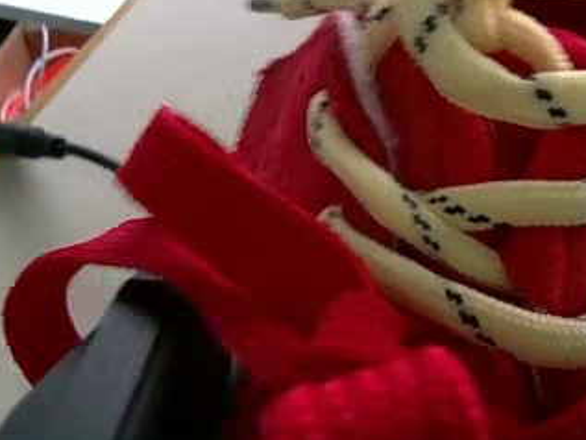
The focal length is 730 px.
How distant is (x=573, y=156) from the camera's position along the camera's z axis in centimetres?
8.1

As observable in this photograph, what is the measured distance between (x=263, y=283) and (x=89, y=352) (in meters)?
0.018

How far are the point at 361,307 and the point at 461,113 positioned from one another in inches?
1.05

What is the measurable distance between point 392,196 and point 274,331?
21 millimetres

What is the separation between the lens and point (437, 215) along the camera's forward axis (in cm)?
8.2

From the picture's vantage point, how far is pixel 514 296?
0.082m

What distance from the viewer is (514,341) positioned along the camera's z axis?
0.075 meters

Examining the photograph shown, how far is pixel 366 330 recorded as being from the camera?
0.241 ft

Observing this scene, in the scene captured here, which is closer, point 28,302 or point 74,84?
point 28,302

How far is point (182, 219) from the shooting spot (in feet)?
0.265

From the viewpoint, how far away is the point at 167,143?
0.082m

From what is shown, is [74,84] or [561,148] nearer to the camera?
[561,148]

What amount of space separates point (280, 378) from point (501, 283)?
2.8 centimetres

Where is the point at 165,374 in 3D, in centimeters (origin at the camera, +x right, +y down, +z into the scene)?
(-1.2, 1.5, 7.1)

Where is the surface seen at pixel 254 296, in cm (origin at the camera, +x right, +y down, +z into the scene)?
(-0.4, 0.8, 7.8)

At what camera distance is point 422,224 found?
3.22 inches

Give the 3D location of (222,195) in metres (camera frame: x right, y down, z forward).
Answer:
(-0.007, -0.003, 0.079)

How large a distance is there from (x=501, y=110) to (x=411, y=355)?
0.095 ft

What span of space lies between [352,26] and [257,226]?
32 mm

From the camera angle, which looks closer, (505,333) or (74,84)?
(505,333)

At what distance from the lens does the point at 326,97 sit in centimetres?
9.4
